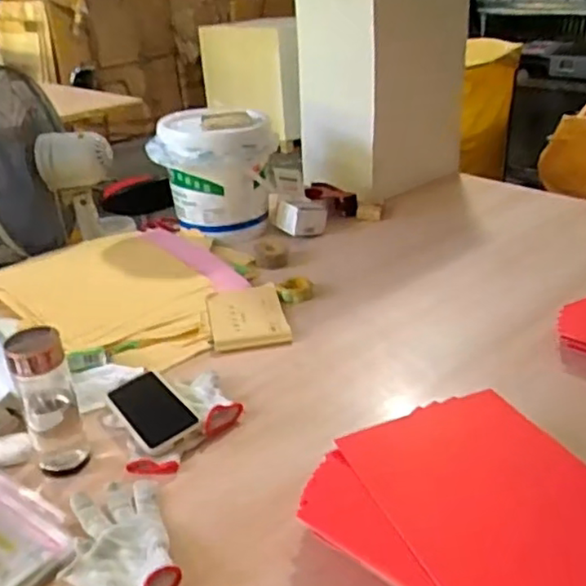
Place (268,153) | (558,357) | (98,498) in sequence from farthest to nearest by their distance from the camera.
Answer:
(268,153) > (558,357) > (98,498)

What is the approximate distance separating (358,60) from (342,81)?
67 mm

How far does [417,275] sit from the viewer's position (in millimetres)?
1247

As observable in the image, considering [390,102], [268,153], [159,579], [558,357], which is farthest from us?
[390,102]

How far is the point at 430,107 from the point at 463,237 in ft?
1.965

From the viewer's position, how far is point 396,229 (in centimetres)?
146.3

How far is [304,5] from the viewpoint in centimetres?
157.8

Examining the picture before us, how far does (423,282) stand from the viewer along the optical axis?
4.029 ft

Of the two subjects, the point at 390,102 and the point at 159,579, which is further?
the point at 390,102

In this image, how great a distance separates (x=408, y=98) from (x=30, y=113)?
99.2cm

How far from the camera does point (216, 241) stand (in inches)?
55.54

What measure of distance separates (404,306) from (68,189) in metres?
0.836

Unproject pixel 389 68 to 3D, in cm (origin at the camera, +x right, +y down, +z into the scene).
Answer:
(26.8, -62.1, 178.5)

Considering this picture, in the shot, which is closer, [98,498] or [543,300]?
[98,498]

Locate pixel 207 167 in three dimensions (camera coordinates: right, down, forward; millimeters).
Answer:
(-180, -264, 1359)

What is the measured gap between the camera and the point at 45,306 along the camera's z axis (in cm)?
115.7

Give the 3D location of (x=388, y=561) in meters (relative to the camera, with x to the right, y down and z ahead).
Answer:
(0.084, 0.236, 0.569)

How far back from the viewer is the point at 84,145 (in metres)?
1.418

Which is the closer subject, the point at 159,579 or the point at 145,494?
the point at 159,579

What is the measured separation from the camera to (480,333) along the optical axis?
1107 mm

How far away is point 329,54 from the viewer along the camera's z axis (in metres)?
1.575

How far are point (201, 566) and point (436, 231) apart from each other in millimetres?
941

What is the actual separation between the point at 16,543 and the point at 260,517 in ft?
0.869
